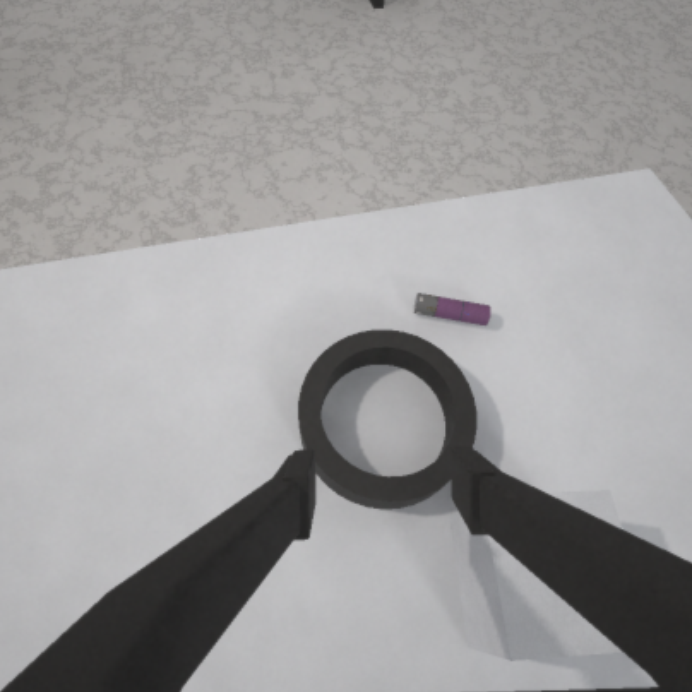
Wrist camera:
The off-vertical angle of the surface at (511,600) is 89 deg.
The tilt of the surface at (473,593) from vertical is 0 deg.
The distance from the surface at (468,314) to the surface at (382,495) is 0.134 m.
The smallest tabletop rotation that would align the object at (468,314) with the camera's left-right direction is 10 deg.
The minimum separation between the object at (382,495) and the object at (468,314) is 0.028 m.
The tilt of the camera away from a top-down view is 28 deg.
